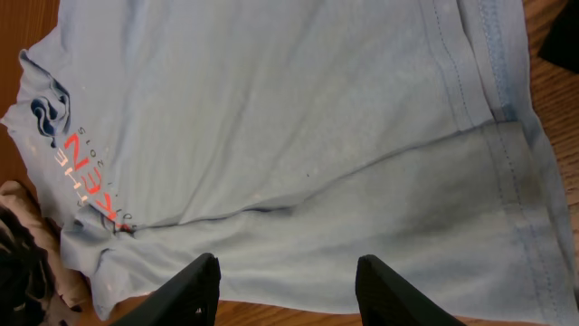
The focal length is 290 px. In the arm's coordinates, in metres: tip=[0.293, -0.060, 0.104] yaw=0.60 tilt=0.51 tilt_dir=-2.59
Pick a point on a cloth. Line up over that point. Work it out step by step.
Cloth: at (268, 134)
Spot straight below the gripper: (376, 154)
Offset right in the image: about -0.083 m
Offset up in the image: about 0.000 m
Image right, in the arm's axes = (cos(yaw), sin(yaw)) = (cos(0.60), sin(0.60)) = (0.825, 0.565)
Image up, in the arm's axes = (-sin(yaw), cos(yaw)) = (-0.565, 0.825)
Move = offset right * image right + offset up * image up = -0.083 * (0.825, 0.565) + 0.000 * (-0.565, 0.825) = (-0.068, -0.047) m
Goal = tip + move = (0.293, -0.060) + (-0.068, -0.047) = (0.225, -0.107) m
Distance to move = sqrt((-0.068)^2 + (-0.047)^2) = 0.083 m
Lined up to begin with (within 0.02 m)? 0.083 >= 0.02, so no
